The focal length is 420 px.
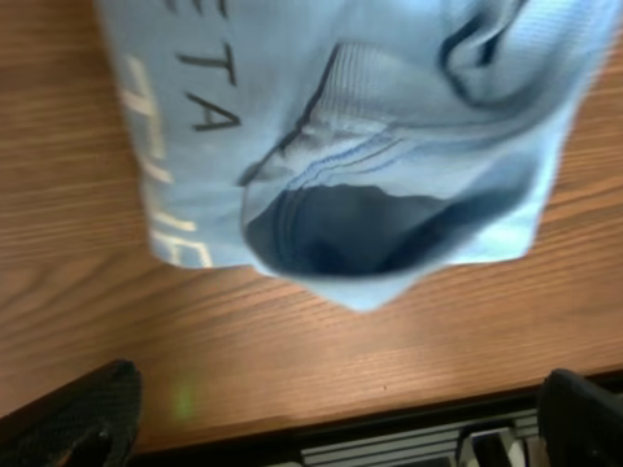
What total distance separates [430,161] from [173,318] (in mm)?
177

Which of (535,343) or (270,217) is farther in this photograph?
(535,343)

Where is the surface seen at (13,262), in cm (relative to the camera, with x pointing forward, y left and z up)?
(21.1, 14.2, -1.4)

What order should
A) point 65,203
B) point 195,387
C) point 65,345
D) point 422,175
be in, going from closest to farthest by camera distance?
point 422,175 < point 65,203 < point 65,345 < point 195,387

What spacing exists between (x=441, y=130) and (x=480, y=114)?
0.040ft

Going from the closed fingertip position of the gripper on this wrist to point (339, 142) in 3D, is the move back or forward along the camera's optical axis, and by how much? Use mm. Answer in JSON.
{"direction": "forward", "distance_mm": 33}

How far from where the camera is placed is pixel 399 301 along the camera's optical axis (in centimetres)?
25.1

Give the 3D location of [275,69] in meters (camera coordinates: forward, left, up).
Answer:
(0.113, 0.009, 0.044)

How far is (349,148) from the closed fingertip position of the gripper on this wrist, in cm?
7.0

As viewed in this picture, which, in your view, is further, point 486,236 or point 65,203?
point 65,203

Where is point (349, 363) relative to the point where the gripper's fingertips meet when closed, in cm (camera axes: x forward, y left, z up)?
(19.4, -2.0, -5.6)

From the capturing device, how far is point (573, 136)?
0.610 feet

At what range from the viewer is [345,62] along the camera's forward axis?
4.50 inches

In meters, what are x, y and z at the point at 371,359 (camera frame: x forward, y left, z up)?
(0.289, -0.042, -0.087)

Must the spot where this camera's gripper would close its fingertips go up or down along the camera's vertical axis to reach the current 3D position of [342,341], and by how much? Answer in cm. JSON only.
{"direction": "down", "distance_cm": 3.6}

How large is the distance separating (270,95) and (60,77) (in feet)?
0.298

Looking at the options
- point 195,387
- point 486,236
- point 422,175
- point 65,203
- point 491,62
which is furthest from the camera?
point 195,387

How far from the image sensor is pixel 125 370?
0.093 m

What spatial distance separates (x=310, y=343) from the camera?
27.1 cm

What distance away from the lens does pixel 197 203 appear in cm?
14.8

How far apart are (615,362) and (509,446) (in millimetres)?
110

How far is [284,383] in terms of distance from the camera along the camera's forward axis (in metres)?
0.299

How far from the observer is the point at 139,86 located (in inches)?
4.81

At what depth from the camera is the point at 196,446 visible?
1.142 ft

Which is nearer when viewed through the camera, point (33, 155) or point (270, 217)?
point (270, 217)

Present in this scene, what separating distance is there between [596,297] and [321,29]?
0.859ft
